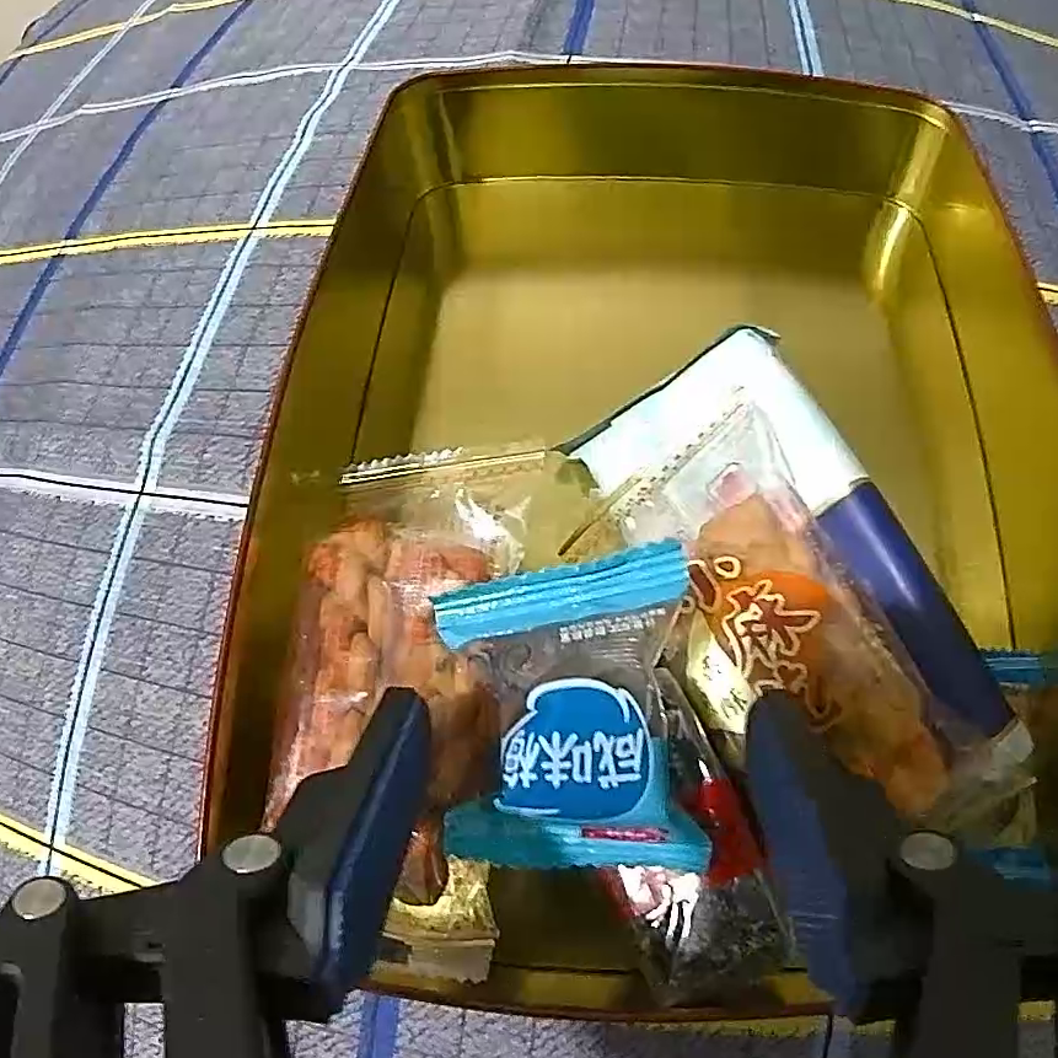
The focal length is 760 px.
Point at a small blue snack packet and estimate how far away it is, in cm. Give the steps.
Position in the image: (567, 645)
Endpoints: (554, 568), (579, 865)
Size in pixels = √((579 - 554)² + (865 - 568)²) = 298 px
Physical size ≈ 5.0 cm
Depth = focal length × physical size / size in pixels = 760 × 5.0 / 298 = 12.8 cm
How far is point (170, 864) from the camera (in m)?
0.15
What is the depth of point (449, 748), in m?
0.13
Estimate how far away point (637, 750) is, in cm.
10.8
